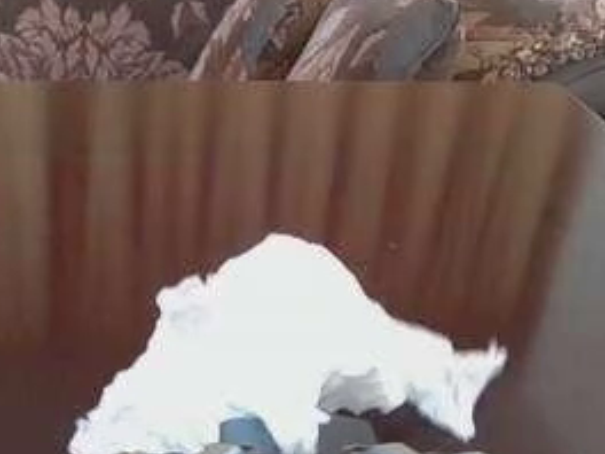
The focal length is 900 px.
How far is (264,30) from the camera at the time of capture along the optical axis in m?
0.990

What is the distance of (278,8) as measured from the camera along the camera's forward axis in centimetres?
99.6

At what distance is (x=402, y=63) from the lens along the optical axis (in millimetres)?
782

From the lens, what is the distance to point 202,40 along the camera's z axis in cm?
127.3

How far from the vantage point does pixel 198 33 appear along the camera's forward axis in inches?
49.99

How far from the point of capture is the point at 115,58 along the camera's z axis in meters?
1.251
